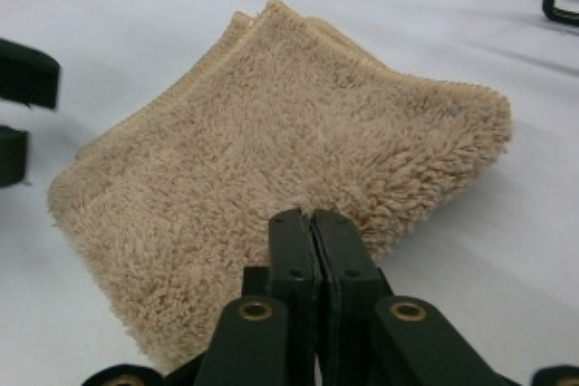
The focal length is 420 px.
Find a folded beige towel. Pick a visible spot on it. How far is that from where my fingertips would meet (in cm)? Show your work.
Where the fingertips would meet: at (304, 241), depth: about 11.2 cm
Folded beige towel: at (278, 148), depth: about 15.0 cm
Forward = object depth - fingertip depth = 15.0 - 11.2 = 3.8 cm
Right of the fingertips: about -0.6 cm
Down from the fingertips: about -3.1 cm
Straight-line distance = sqrt(forward^2 + right^2 + down^2) = sqrt(3.8^2 + (-0.6)^2 + (-3.1)^2) = 4.9 cm
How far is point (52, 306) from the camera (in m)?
0.16
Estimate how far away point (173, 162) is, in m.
0.17
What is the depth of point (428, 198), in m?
0.11
